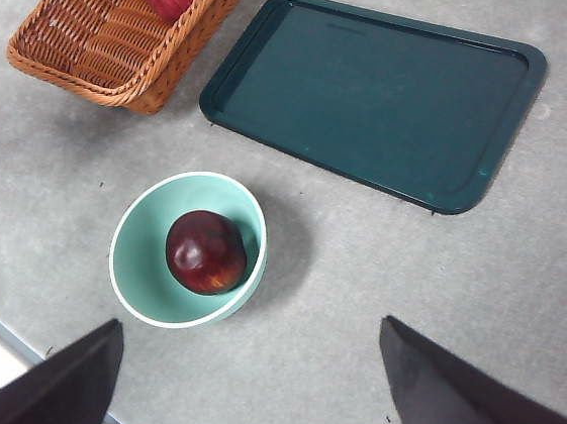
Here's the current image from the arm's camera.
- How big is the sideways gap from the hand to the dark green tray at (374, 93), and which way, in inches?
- 4.2 inches right
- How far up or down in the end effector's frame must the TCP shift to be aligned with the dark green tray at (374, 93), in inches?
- 1.3 inches up
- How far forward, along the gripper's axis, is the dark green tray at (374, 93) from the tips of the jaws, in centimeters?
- around 30.6 centimeters
